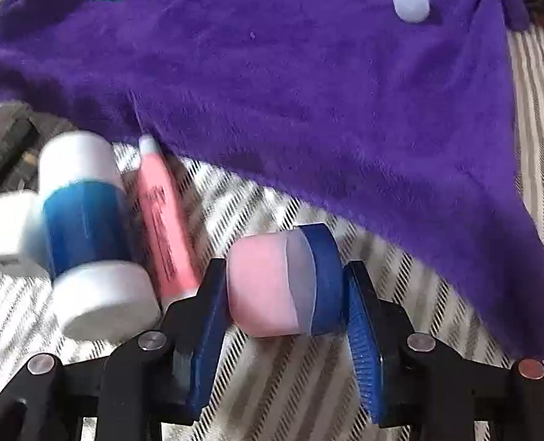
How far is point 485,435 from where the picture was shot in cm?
10.0

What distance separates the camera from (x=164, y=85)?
134mm

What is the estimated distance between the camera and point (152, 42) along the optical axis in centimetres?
20.3

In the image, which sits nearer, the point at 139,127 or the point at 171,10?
the point at 139,127

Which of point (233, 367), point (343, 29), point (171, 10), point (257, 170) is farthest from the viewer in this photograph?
point (171, 10)

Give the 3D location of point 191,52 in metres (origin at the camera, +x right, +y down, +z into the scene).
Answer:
(-0.047, -0.095, 0.195)

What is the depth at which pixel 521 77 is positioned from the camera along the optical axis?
18.2 cm

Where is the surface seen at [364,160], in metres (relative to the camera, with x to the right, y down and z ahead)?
(0.029, -0.018, 0.113)

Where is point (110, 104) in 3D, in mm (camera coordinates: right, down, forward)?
(-71, -48, 146)

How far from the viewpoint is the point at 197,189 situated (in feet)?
0.512

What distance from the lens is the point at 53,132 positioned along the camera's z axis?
180mm

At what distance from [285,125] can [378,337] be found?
72 millimetres

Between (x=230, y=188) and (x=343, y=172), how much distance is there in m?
0.054

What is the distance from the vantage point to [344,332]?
0.123 metres

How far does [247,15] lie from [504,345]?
225mm

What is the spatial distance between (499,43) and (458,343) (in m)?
0.141

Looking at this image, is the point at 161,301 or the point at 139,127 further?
the point at 139,127

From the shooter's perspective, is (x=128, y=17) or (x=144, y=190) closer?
(x=144, y=190)

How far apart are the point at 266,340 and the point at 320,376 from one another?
0.022 meters

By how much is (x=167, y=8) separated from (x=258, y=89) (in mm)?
115

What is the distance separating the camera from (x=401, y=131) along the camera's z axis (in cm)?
15.7

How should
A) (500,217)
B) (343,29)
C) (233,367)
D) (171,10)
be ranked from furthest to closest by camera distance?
1. (171,10)
2. (343,29)
3. (233,367)
4. (500,217)

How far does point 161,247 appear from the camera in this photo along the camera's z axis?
13.1cm
